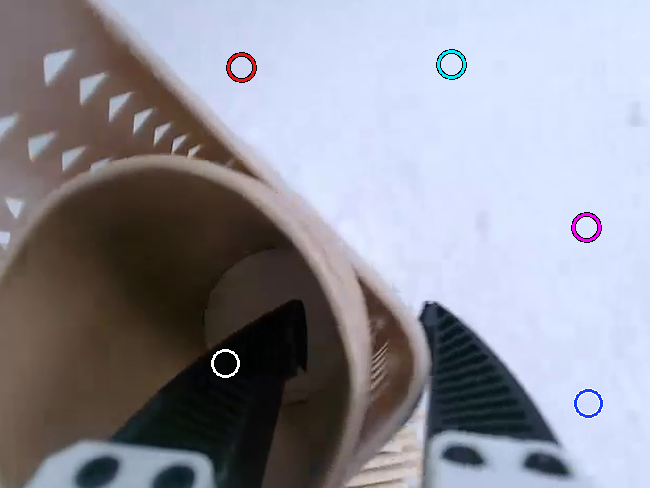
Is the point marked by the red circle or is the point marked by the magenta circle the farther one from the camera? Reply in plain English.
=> The farther one is the point marked by the red circle.
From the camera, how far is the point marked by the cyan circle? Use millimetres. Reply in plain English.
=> Approximately 254 millimetres.
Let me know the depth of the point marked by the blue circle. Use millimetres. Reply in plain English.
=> I'd say 224 millimetres.
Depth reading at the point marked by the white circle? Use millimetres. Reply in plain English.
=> Maybe 105 millimetres.
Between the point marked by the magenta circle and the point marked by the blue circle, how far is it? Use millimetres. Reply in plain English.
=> The distance is about 85 millimetres.
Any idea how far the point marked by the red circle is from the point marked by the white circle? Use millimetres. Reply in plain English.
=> Close to 220 millimetres.
